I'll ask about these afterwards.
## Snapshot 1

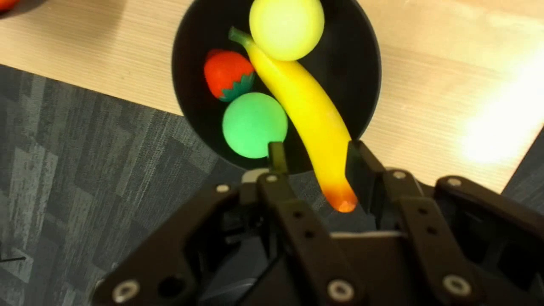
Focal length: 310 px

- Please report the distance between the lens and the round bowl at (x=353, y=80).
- Depth: 27.8 cm.
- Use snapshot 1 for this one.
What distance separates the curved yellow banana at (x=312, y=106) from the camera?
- About 24.9 cm.
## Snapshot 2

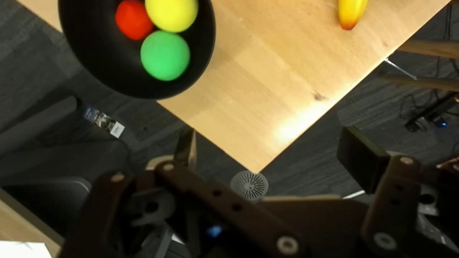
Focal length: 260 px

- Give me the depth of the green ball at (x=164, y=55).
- 30.9 cm, roughly.
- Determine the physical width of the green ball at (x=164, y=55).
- About 6.0 cm.
